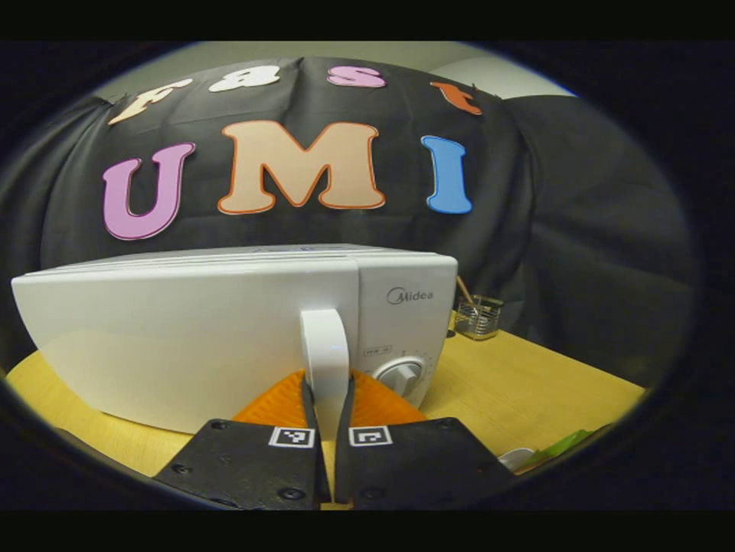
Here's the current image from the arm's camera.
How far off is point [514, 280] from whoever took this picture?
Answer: Looks like 70.1 centimetres.
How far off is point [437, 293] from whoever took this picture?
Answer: Looks like 15.9 centimetres.
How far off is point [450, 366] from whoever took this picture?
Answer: Looks like 36.6 centimetres.
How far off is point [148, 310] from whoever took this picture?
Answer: Looks like 9.7 centimetres.
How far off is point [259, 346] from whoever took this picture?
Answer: Looks like 12.3 centimetres.
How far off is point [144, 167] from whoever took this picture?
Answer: Looks like 32.8 centimetres.
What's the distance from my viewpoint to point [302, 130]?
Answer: I'd say 43.6 centimetres.
